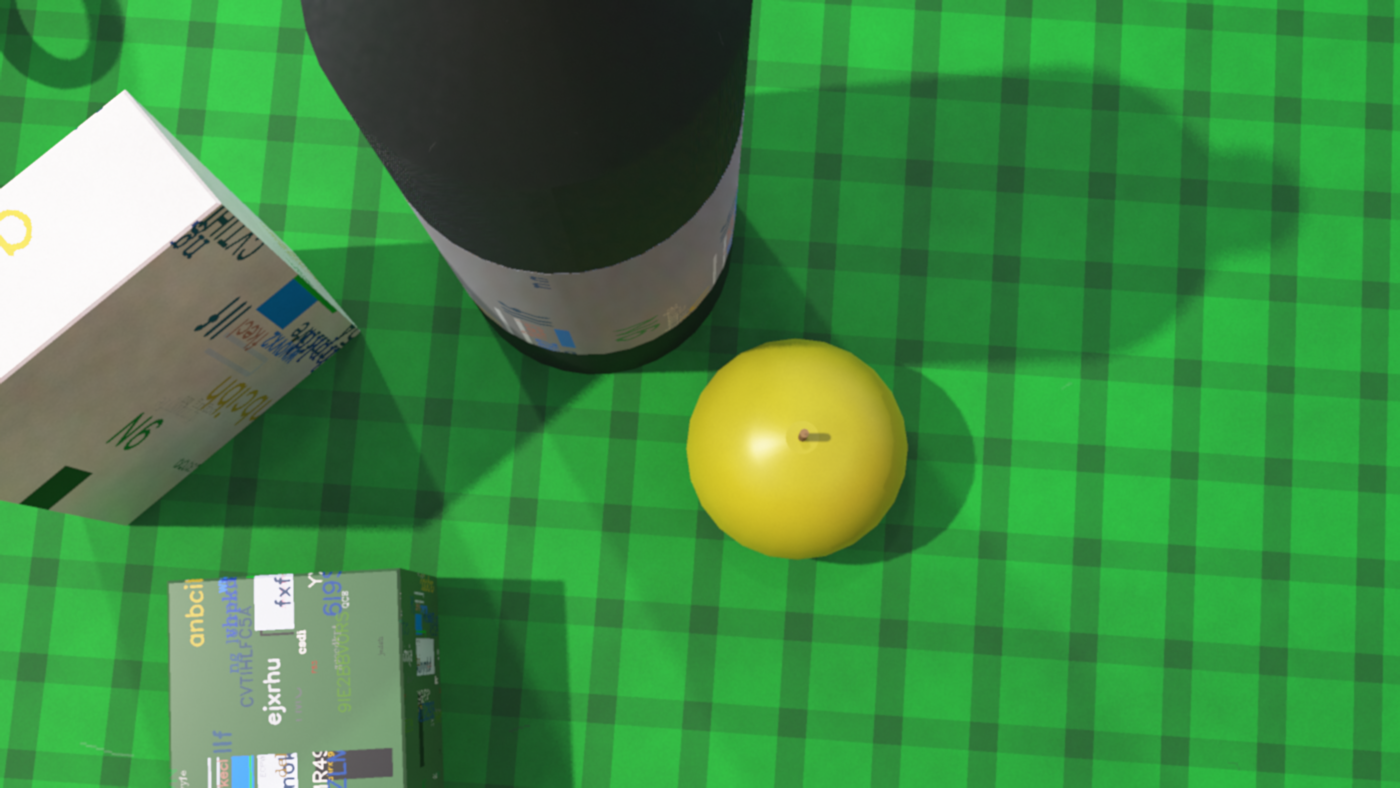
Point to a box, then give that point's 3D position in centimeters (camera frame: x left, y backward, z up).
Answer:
(139,319), at (13.4, -42.1, 1.8)

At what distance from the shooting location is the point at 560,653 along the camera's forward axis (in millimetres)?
550

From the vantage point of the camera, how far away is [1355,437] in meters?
0.560

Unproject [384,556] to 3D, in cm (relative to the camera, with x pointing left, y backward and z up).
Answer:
(10.0, -55.4, -5.1)

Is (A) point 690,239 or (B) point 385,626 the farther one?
(B) point 385,626

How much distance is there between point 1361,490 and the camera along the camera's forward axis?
0.557 metres

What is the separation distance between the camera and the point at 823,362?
51.0 cm

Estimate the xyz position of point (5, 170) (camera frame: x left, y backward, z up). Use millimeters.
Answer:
(226, -572, 73)

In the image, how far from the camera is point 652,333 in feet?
1.683

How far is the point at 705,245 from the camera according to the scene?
0.456 m

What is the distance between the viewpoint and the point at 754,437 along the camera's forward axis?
0.500m

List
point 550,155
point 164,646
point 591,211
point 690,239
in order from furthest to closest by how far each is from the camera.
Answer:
point 164,646
point 690,239
point 591,211
point 550,155

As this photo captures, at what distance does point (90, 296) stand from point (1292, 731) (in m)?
0.378

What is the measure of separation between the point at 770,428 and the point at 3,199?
0.212 m

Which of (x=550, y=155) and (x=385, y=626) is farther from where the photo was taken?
(x=385, y=626)

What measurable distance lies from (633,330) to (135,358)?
13.6 centimetres

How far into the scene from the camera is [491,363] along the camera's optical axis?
1.847 ft

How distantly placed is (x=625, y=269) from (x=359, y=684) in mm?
146
